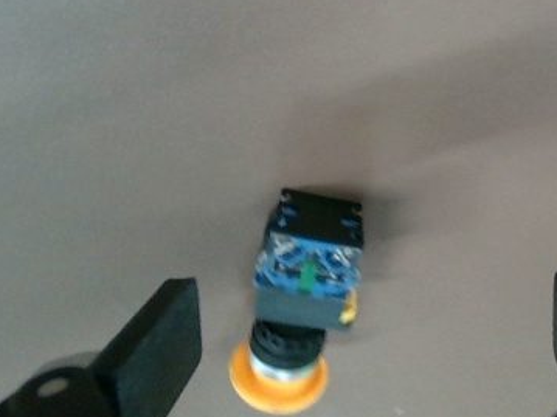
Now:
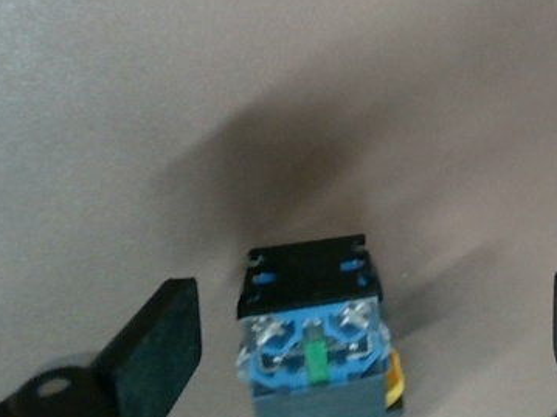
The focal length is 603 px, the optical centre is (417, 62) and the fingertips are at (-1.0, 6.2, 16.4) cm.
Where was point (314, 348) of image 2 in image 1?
[309, 268]
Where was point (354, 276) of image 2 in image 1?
[349, 231]
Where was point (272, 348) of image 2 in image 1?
[283, 259]
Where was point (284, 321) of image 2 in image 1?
[297, 244]
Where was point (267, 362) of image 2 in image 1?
[276, 266]
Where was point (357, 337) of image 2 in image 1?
[339, 270]
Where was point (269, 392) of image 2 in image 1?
[270, 285]
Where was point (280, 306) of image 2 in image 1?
[296, 233]
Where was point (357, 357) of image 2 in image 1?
[334, 283]
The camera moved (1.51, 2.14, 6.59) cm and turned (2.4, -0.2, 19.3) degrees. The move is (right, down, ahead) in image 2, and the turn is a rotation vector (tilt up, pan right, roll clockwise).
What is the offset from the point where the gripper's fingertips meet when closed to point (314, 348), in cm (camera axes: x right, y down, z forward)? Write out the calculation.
In image 1: (309, 268)
Lens distortion: small
With the camera's turn undone = (309, 268) rotated by (-2.4, 0.2, -19.3) degrees = (389, 320)
Parallax in x = 389 - 314 = 75 px
Pixels from centre = 389 - 417 = -28 px
Depth = (focal length * move right - pixels from centre * move ahead) / parallax = (603 * 1.51 - (-28) * 6.59) / 75 = (910.53 - (-184.52)) / 75 = 1095.05 / 75 = 14.6 cm
Right of the camera = (x - centre x) * depth / focal length = (314 - 417) * 14.6 / 603 = -2.5 cm
Down from the camera = (y - centre y) * depth / focal length = (348 - 62) * 14.6 / 603 = 6.9 cm
Offset = (right, down, depth) - fingertips = (-2.5, 6.9, 14.6) - (-1.0, 6.2, 16.4) = (-1.5, 0.7, -1.8) cm
If I closed now, would that point be between the fingertips? yes
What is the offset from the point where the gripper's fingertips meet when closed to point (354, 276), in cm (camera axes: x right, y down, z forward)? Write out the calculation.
In image 1: (349, 231)
Lens distortion: small
With the camera's turn undone = (349, 231) rotated by (-2.4, 0.2, -19.3) degrees = (415, 271)
Parallax in x = 415 - 354 = 61 px
Pixels from centre = 415 - 417 = -2 px
Depth = (focal length * move right - pixels from centre * move ahead) / parallax = (603 * 1.51 - (-2) * 6.59) / 61 = (910.53 - (-13.18)) / 61 = 923.71 / 61 = 15.1 cm
Right of the camera = (x - centre x) * depth / focal length = (354 - 417) * 15.1 / 603 = -1.6 cm
Down from the camera = (y - centre y) * depth / focal length = (276 - 62) * 15.1 / 603 = 5.4 cm
Offset = (right, down, depth) - fingertips = (-1.6, 5.4, 15.1) - (-1.0, 6.2, 16.4) = (-0.6, -0.8, -1.3) cm
If I closed now, would that point be between the fingertips? yes
